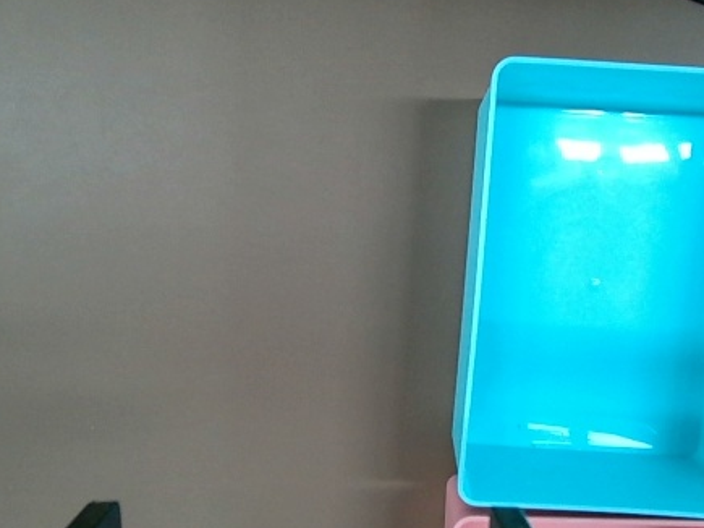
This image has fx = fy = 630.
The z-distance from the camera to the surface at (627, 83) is 465mm.
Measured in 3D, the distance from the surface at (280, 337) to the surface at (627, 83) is 341mm.
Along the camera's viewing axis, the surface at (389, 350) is 549mm out.
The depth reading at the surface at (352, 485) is 558mm.
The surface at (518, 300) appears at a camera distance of 546mm.
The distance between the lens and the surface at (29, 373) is 553mm.
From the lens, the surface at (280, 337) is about 549mm away.
